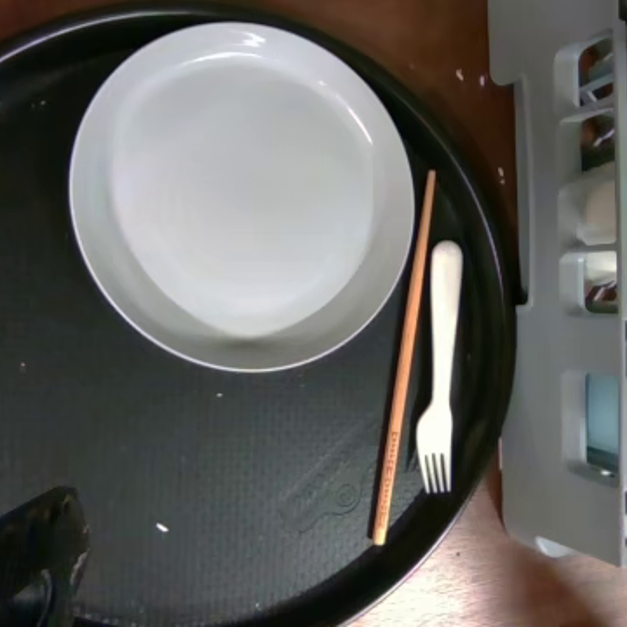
To center on the plate @ (242, 190), the arm must translate left.
Projected onto the approach axis, the distance from the fingertips to the plate @ (242, 190) comes to 25 cm.
